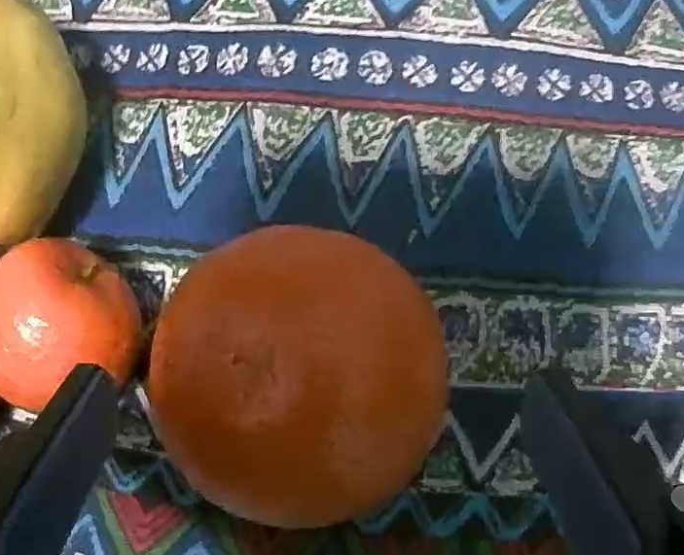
How far into the scene is the big orange at pixel [298, 373], counting from the camera?
10.9 cm
What is the direct line distance between the spot at pixel [556, 148] and the big orange at pixel [298, 373]?
11.0 cm
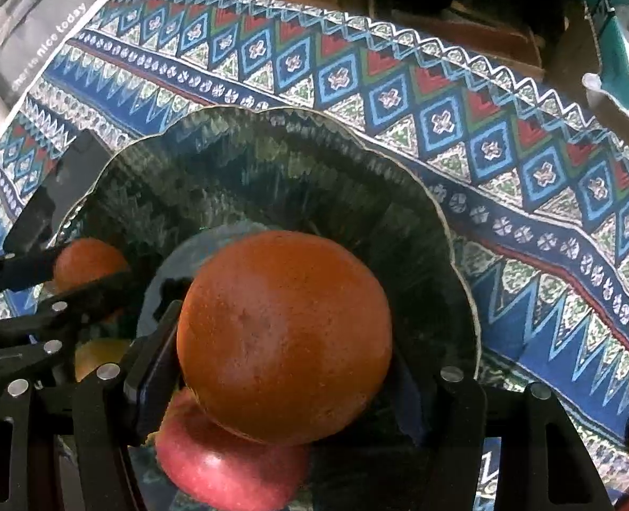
How far into the scene is the red apple at pixel [224, 461], counting from the camera?
10.1 cm
What is the direct line distance between the red apple at pixel [224, 461] and the spot at pixel [452, 311]?
10.1 cm
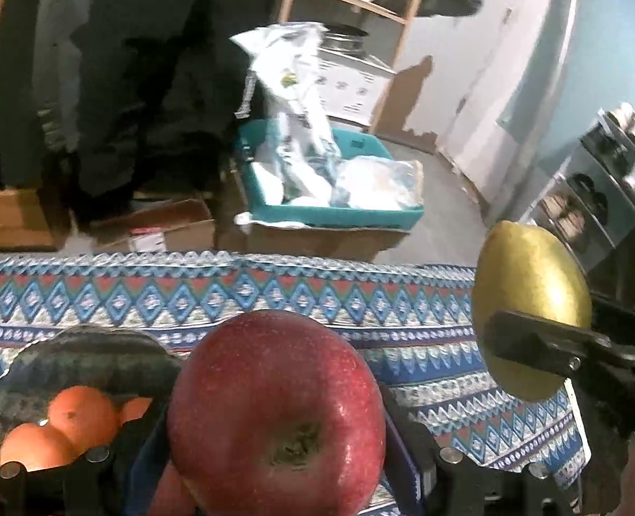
How far into the scene is the apple at pixel [274, 429], counting from the camera?
6.4 cm
What is the direct line distance between the spot at pixel [256, 493] and the bowl at pixel [25, 370]?
31.1 cm
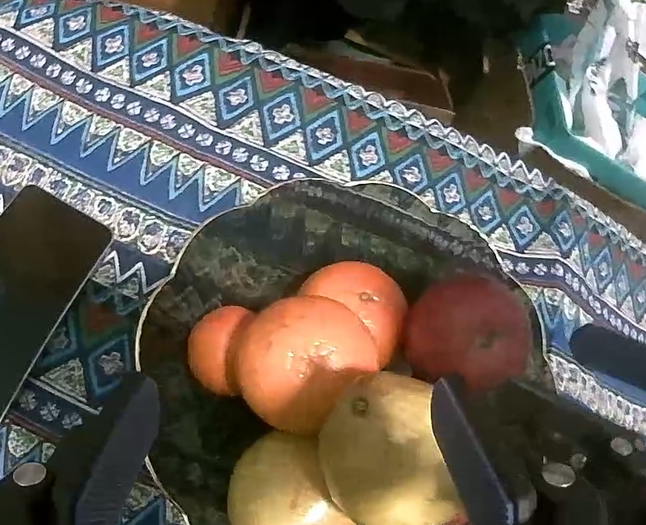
How far into the scene is the black phone at pixel [1, 316], counting from the camera?
22.4 cm
What is the direct line distance between the red apple at pixel [468, 332] and the black phone at pixel [1, 316]?
25.2 cm
